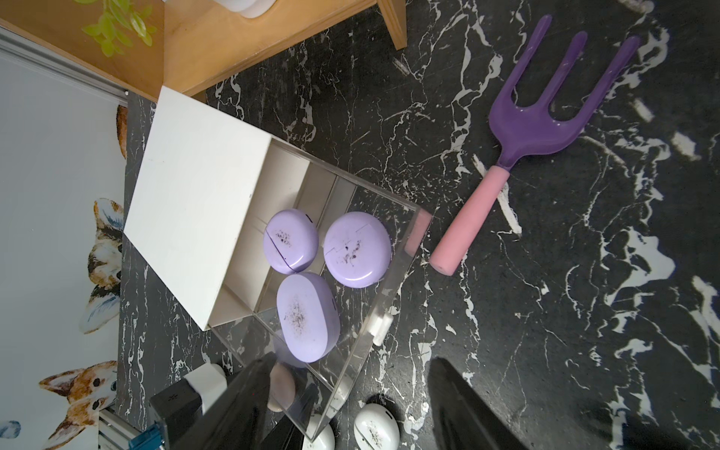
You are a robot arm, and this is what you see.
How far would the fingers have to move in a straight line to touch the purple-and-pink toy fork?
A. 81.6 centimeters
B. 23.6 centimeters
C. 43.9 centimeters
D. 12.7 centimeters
B. 23.6 centimeters
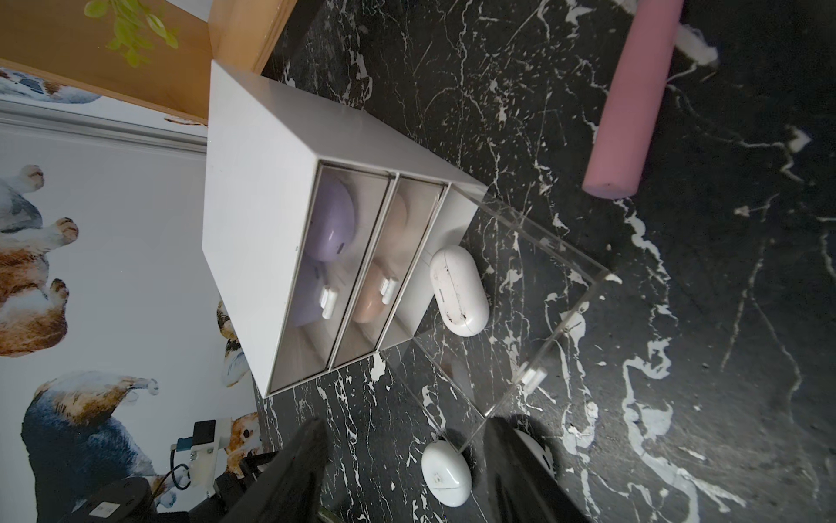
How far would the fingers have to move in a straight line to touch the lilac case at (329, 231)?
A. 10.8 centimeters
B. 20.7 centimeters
A. 10.8 centimeters
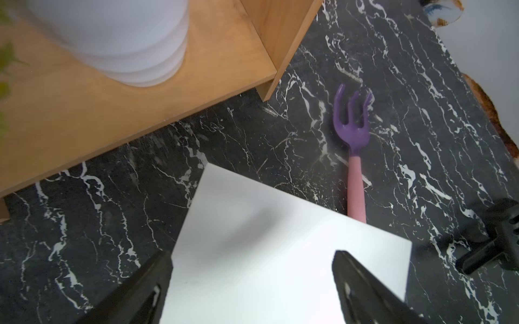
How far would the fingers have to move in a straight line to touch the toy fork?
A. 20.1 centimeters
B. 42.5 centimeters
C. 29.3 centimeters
C. 29.3 centimeters
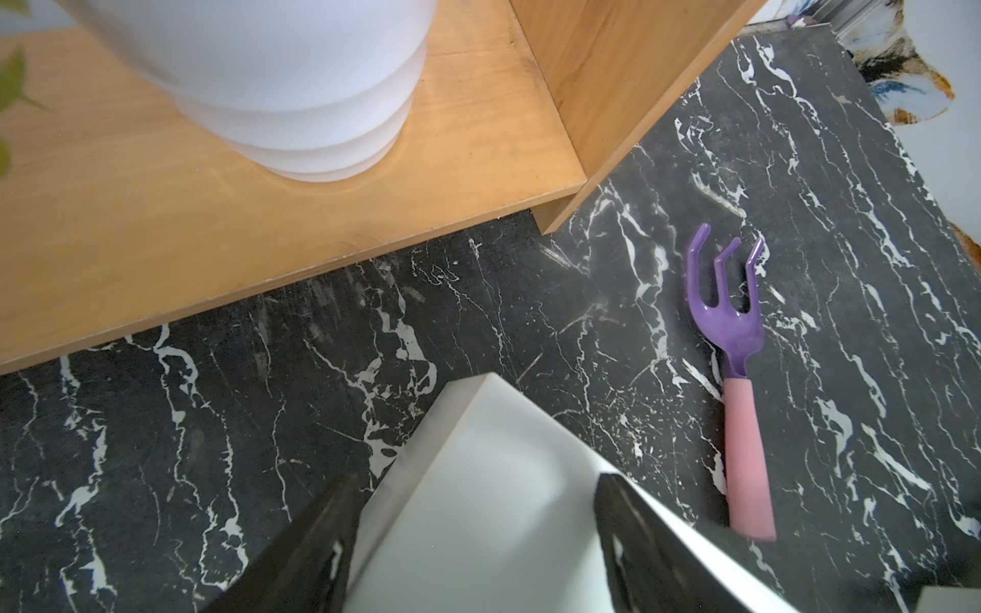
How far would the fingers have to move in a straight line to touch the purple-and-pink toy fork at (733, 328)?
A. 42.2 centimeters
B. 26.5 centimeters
B. 26.5 centimeters
